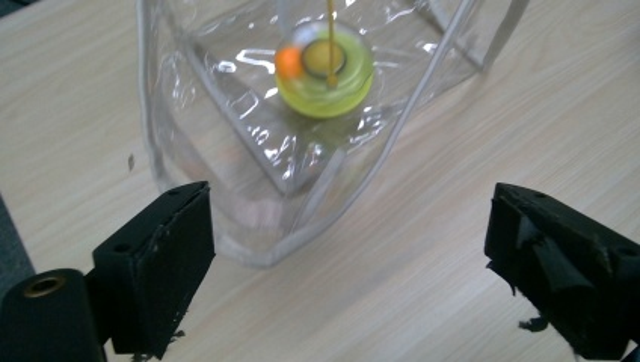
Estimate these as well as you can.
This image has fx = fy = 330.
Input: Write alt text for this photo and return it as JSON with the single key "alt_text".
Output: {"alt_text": "A yellow-green round object in a clear plastic bag on a light wood-grain surface, with black gripper fingers at the photo's edges"}
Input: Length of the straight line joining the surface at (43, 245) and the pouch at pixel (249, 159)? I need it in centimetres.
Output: 19.7 cm
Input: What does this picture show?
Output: It shows a clear plastic bag with a round yellow-green object in it, lying on a pale wood-grain surface between two black gripper fingers.
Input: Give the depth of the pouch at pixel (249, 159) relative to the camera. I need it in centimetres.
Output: 31.1 cm
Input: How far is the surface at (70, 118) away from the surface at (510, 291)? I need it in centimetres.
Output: 44.4 cm
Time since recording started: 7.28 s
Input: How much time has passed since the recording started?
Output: 7.28 seconds have passed since the recording started.
